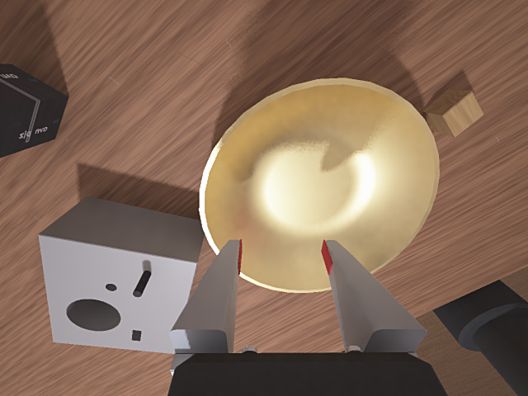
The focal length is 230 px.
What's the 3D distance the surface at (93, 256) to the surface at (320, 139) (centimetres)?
17 centimetres
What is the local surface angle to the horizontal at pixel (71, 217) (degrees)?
90°
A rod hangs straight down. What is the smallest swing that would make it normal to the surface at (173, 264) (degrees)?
0°
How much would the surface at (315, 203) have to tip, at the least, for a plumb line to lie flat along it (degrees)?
90°
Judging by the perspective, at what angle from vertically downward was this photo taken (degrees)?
28°
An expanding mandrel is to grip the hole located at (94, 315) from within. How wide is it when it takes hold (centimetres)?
4 centimetres
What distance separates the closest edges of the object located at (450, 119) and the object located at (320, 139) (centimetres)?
2 centimetres
